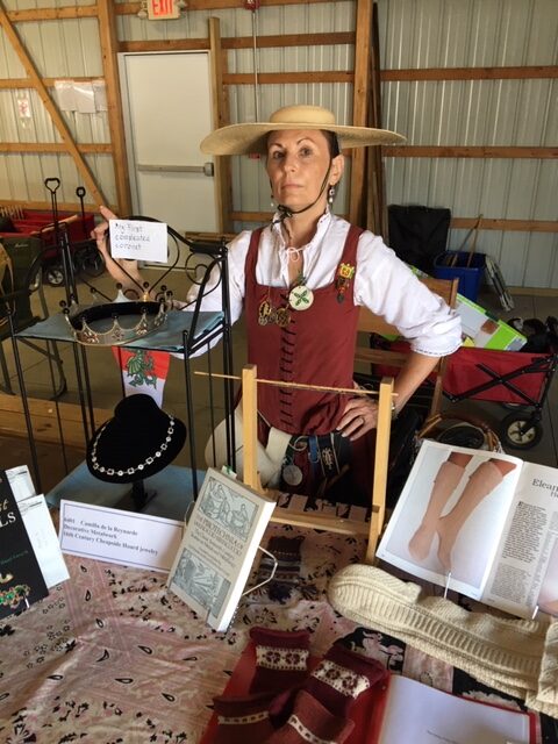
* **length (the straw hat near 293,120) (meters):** 0.43
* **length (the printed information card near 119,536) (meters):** 0.22
